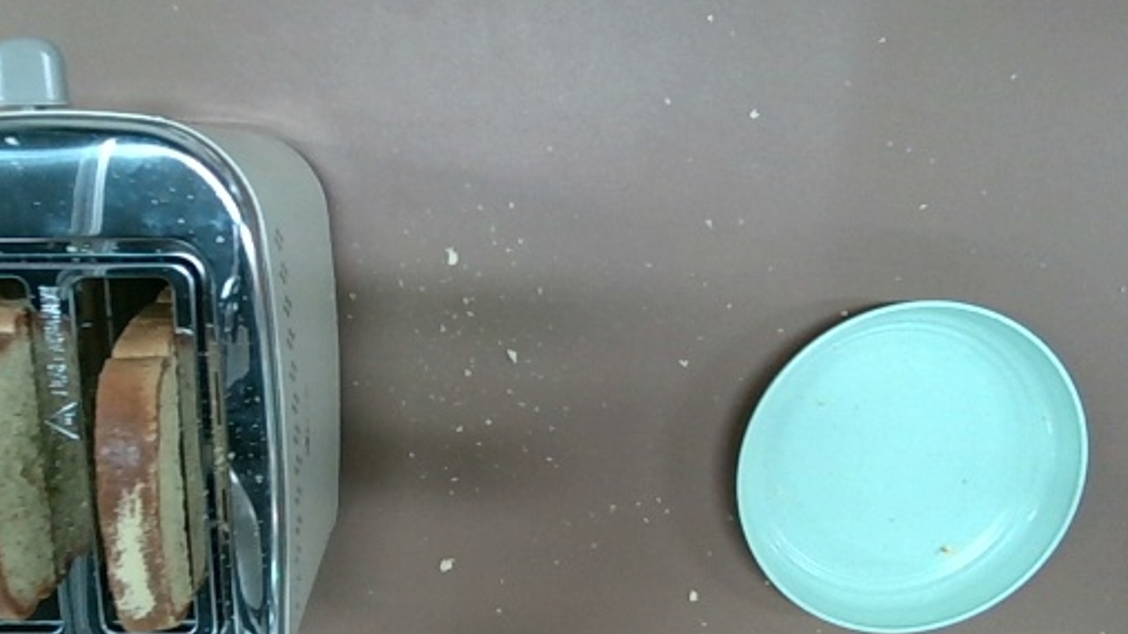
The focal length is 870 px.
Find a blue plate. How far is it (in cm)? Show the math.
Pixel: (913, 472)
Edge pixels: (785, 594), (1039, 341)
Size in pixels = √((1039 − 785)² + (594 − 341)²) = 359 px
True size ≈ 20.0 cm
Depth = focal length × true size / size in pixels = 870 × 20.0 / 359 = 48.5 cm
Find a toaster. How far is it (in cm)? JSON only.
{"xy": [76, 214], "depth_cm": 29.4}
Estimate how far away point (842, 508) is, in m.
0.508
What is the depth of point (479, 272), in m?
0.485
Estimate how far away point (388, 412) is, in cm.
50.1
